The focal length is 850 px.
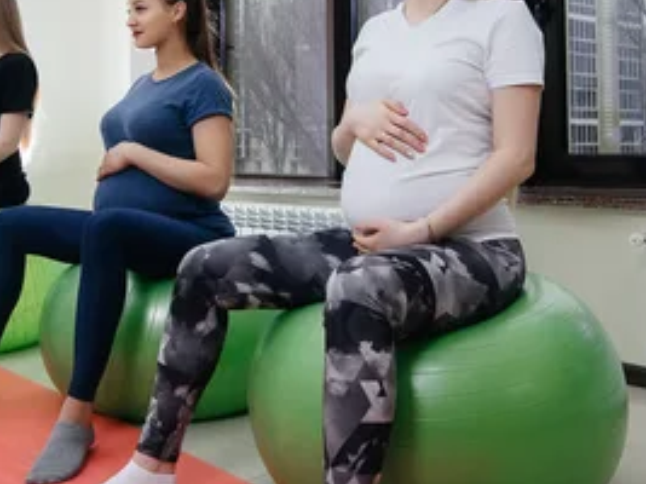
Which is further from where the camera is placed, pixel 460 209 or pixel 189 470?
pixel 189 470

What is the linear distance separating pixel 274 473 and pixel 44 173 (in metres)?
2.94

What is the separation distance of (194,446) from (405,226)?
0.89 m

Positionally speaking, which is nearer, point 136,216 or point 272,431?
point 272,431

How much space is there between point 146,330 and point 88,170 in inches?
97.8

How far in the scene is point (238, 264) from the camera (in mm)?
1548

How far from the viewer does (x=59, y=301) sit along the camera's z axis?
2108 mm

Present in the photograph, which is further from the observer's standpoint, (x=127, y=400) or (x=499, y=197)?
(x=127, y=400)

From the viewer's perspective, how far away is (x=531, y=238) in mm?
2858

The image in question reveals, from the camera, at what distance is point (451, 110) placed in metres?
1.49

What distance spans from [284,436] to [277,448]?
4 centimetres

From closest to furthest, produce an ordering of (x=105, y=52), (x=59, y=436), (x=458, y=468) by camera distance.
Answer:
(x=458, y=468), (x=59, y=436), (x=105, y=52)

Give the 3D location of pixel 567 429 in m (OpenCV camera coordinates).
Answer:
(0.39, 0.30, 1.47)

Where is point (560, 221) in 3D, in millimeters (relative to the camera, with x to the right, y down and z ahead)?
(726, -71, 2784)

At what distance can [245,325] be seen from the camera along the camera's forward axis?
213 cm

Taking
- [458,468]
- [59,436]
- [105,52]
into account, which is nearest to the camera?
[458,468]

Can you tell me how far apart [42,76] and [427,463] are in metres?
3.26

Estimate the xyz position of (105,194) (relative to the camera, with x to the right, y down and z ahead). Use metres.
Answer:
(-0.53, -0.11, 2.03)

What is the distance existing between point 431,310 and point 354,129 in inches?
15.2

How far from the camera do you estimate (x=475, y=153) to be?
151 cm

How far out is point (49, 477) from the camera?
1.71 meters

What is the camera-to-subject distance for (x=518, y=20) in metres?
1.50

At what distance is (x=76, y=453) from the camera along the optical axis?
1774 mm
